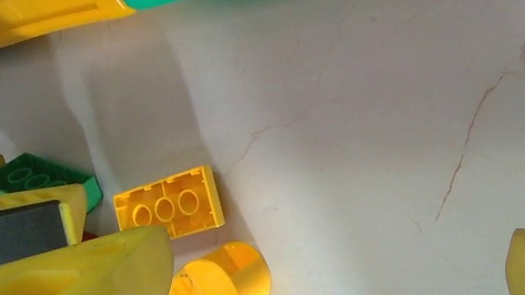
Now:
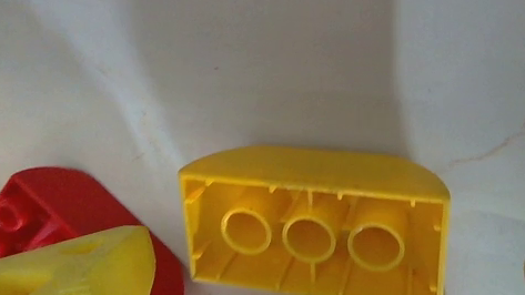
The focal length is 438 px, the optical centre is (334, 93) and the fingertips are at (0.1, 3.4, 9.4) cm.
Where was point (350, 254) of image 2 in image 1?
[179, 209]
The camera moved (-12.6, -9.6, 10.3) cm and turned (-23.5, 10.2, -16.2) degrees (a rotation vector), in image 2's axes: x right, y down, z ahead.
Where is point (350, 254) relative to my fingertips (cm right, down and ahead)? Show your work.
In image 1: (179, 209)
Lens distortion: small
With the camera's turn undone = (179, 209) rotated by (23.5, -10.2, 16.2) degrees = (82, -34)
Disparity in y = -34 - 254 = -288 px
Pixels from centre = -34 - 93 = -127 px
Depth = (focal length * move down - pixels from centre * move ahead) / disparity = (438 * (-9.6) - (-127) * 10.3) / (-288) = (-4204.8 - (-1308.1)) / (-288) = -2896.7 / (-288) = 10.1 cm
Right of the camera = (x - centre x) * depth / focal length = (350 - 334) * 10.1 / 438 = 0.4 cm
Down from the camera = (y - centre y) * depth / focal length = (254 - 93) * 10.1 / 438 = 3.7 cm
Offset = (right, down, depth) - fingertips = (0.4, 3.7, 10.1) - (0.1, 3.4, 9.4) = (0.3, 0.3, 0.7) cm
Between the fingers? yes
